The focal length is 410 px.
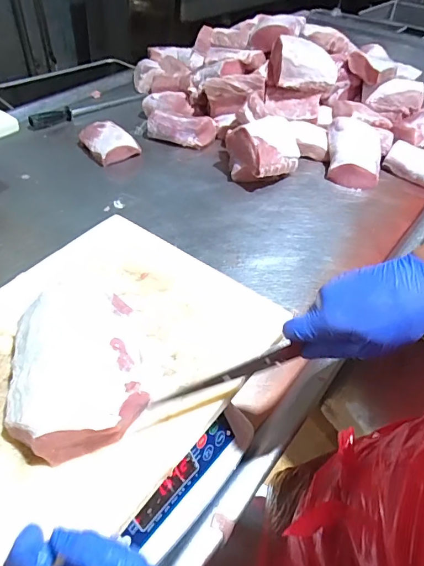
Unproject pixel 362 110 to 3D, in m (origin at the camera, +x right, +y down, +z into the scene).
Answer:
(0.419, -0.478, 1.133)

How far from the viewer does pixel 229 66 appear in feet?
3.780

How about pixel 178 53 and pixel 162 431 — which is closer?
pixel 162 431

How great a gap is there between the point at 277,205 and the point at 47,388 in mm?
716

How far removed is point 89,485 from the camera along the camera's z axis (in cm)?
35.4

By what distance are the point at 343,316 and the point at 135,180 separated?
79.2 centimetres

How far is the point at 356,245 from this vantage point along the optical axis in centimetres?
86.5

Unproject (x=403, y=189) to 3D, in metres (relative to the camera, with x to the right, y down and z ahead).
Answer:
(0.487, -0.236, 1.036)

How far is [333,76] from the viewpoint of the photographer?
1144mm

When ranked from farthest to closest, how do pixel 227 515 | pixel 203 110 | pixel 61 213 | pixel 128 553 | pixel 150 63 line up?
pixel 150 63 > pixel 203 110 > pixel 61 213 > pixel 227 515 > pixel 128 553

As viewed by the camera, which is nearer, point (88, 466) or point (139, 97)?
point (88, 466)

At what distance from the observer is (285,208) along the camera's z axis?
0.947 meters

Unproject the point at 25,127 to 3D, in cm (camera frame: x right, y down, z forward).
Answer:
(-54.7, -45.4, 119.7)

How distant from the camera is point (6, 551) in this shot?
317mm

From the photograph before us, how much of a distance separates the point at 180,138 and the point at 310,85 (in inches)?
14.99

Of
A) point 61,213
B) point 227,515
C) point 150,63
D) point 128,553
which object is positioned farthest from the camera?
point 150,63

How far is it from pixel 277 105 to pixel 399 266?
956mm

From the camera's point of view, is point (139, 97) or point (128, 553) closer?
point (128, 553)

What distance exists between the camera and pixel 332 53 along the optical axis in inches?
47.09

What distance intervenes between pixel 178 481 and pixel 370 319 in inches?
10.99

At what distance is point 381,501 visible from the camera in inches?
11.78

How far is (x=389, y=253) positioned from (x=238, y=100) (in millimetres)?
612

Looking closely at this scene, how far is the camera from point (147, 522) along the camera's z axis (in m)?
0.426
